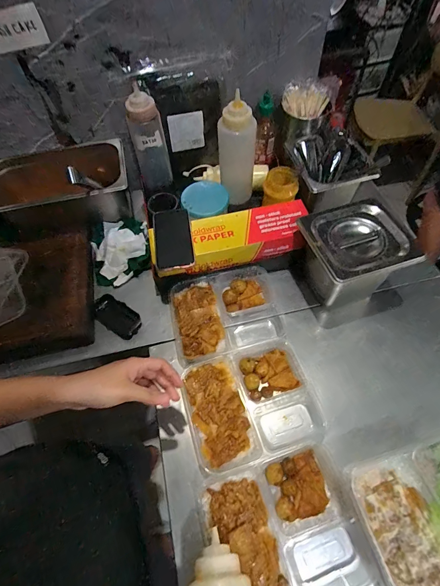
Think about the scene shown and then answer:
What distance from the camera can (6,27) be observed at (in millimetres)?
491

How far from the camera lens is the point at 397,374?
0.561 metres

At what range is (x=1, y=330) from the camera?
0.593 metres

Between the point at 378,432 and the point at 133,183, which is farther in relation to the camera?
the point at 133,183

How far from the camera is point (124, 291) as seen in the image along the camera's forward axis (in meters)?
0.679

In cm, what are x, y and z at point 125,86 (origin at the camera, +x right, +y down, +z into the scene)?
(-18.9, -41.3, 60.3)

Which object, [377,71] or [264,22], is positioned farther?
[377,71]

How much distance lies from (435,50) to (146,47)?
67.51 inches

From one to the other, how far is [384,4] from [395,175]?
822 millimetres

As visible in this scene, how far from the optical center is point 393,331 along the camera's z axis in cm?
59.5

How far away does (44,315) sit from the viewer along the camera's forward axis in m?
0.620

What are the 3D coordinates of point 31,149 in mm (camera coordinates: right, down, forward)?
(-422, -322, 674)

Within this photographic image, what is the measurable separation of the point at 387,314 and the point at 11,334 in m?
0.750

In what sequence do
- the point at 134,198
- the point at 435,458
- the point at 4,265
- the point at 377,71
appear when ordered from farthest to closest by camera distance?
the point at 377,71 → the point at 134,198 → the point at 4,265 → the point at 435,458

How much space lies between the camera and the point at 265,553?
41.3cm

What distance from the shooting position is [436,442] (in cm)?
43.3

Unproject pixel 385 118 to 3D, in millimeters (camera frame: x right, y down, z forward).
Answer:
(997, -1052, 1815)

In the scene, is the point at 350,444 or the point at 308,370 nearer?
the point at 350,444

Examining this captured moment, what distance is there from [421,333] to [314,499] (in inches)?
14.77

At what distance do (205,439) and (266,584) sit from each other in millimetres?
192

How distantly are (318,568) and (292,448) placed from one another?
0.520 ft

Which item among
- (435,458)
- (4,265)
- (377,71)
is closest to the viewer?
(435,458)

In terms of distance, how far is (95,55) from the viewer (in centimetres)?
57.0
